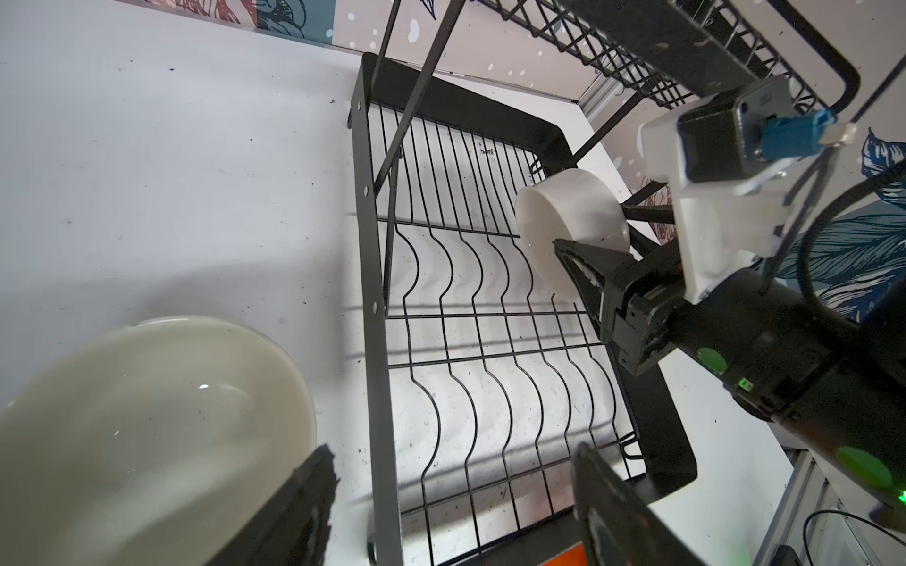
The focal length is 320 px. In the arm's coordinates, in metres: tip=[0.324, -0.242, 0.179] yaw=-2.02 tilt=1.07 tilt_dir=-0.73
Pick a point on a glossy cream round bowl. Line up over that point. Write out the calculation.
Glossy cream round bowl: at (146, 430)
Going straight down, the gripper lands at: (340, 472)
Gap right in the picture ≈ -0.107 m
Gap up in the picture ≈ 0.017 m
Picture right, in the arm's axes = (cos(yaw), sin(yaw)) = (cos(-2.02), sin(-2.02)) = (-0.434, -0.901)
Picture up, in the arm's axes = (-sin(yaw), cos(yaw)) = (0.901, -0.434)
Move = gap right · picture right + gap up · picture up = -0.107 · (-0.434, -0.901) + 0.017 · (0.901, -0.434) = (0.062, 0.089) m
New position = tip + move = (0.324, -0.242) + (0.062, 0.089) = (0.386, -0.153) m
Length of the move = √(0.062² + 0.089²) = 0.108 m
Lined up before moving (within 0.02 m)? 0.108 ≥ 0.02, so no
